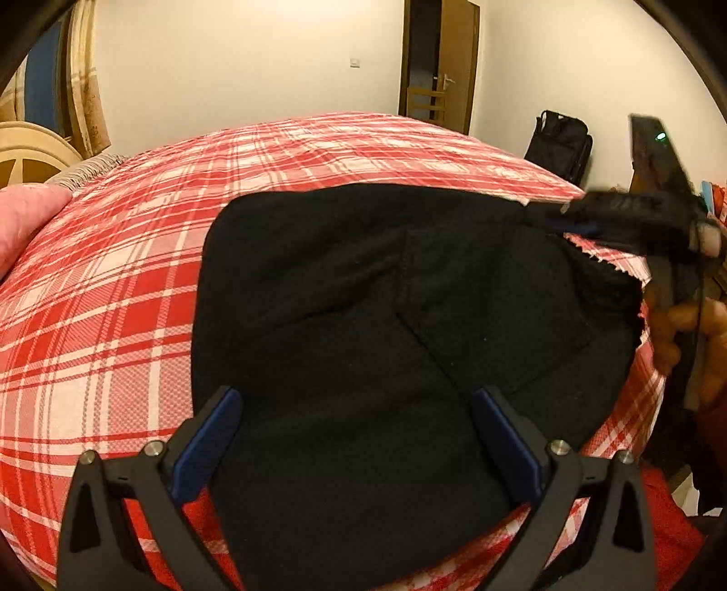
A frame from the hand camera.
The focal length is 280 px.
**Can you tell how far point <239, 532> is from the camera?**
About 7.4 cm

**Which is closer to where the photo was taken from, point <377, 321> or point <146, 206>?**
Point <377, 321>

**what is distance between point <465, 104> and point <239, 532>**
About 322.7 cm

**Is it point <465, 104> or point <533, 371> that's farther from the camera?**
Point <465, 104>

